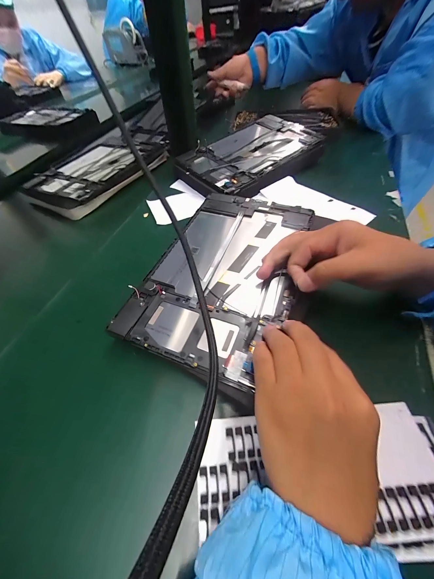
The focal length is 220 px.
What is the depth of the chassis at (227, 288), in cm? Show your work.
Edge pixels: (307, 208), (196, 375)
True size ≈ 21.9 cm
Size in pixels = √((307 - 196)² + (375 - 208)²) = 201 px
Depth = focal length · true size / size in pixels = 220 · 21.9 / 201 = 24.0 cm
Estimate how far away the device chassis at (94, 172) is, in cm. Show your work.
Edge pixels: (40, 207), (157, 141)
True size ≈ 26.0 cm
Size in pixels = √((157 - 40)² + (207 - 141)²) = 134 px
Depth = focal length · true size / size in pixels = 220 · 26.0 / 134 = 42.7 cm
